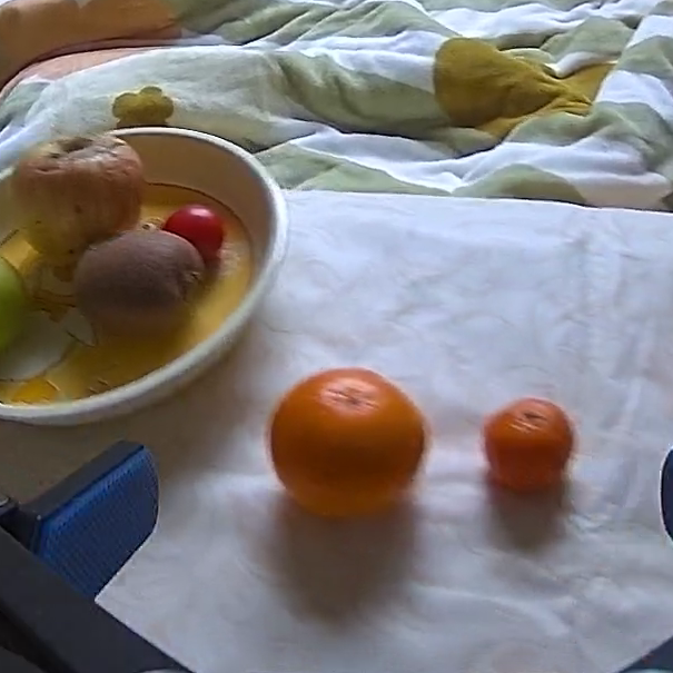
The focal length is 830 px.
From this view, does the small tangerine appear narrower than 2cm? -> no
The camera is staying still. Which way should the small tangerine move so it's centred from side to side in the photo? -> left
